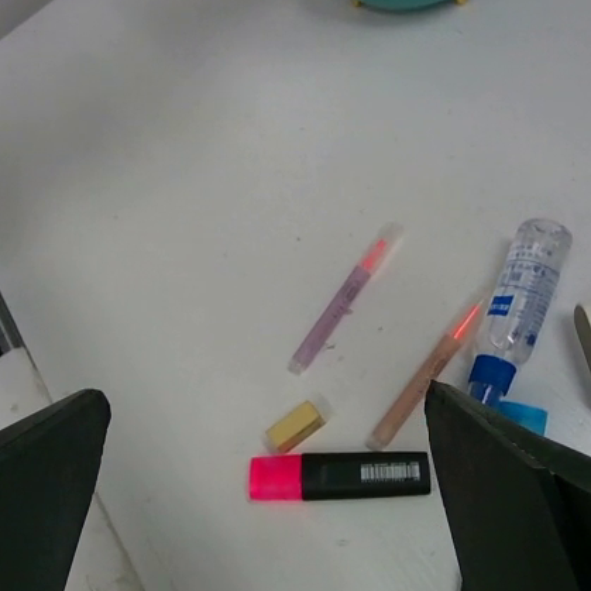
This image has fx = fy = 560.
Measure the gap from the fingertips to the pen located at (377, 251). Answer in cm. Format: JSON
=> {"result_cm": 25.2}
Tell me the distance from the viewpoint to the bar code. Answer in cm. Format: JSON
=> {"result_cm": 31.0}
How far must the arm move sideways so the gripper is aligned with the bar code in cm? Format: JSON Count right as positive.
=> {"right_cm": 6.8}
